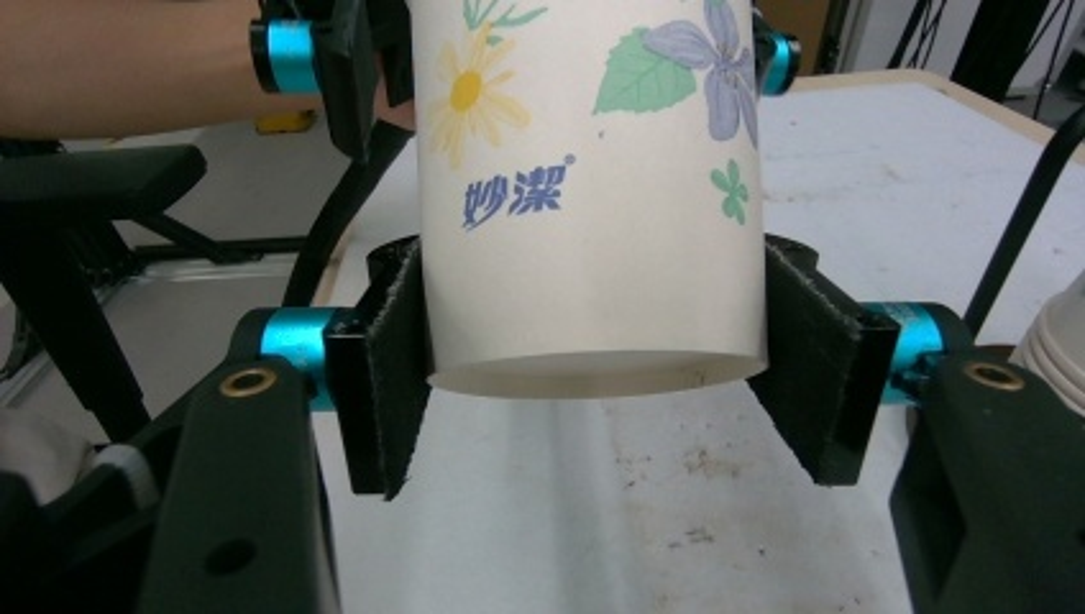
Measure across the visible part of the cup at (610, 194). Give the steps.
Actual span: about 5.6 cm
Opposite edges: (420, 202), (758, 189)
Apparent span = sqrt((758 - 420)^2 + (202 - 189)^2) = 338 px
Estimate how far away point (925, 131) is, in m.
0.436
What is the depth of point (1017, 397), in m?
0.067
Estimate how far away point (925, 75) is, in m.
0.572
